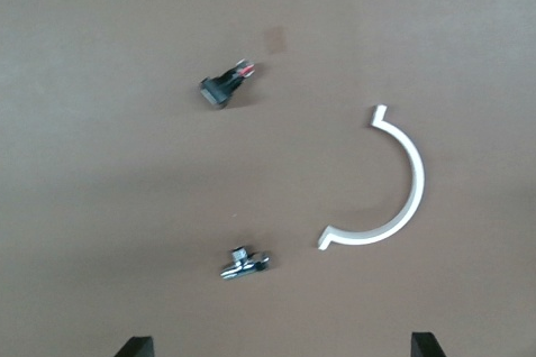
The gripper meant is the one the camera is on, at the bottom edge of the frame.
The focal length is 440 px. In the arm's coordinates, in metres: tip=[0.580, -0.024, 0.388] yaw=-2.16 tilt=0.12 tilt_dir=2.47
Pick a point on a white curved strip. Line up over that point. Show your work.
White curved strip: at (333, 234)
Spot straight below the gripper: (307, 166)
Offset right in the image: about 0.031 m
Offset up in the image: about -0.085 m
Image right, in the arm's axes = (cos(yaw), sin(yaw)) = (cos(-2.16), sin(-2.16)) = (-0.556, -0.831)
Image up, in the arm's axes = (-sin(yaw), cos(yaw)) = (0.831, -0.556)
Move = offset right * image right + offset up * image up = 0.031 * (-0.556, -0.831) + (-0.085) * (0.831, -0.556) = (-0.088, 0.021) m
Target = tip + move = (0.580, -0.024) + (-0.088, 0.021) = (0.492, -0.003) m
Distance to move = sqrt((-0.088)^2 + 0.021^2) = 0.090 m
Lined up before the move (within 0.02 m)? 0.090 >= 0.02, so no
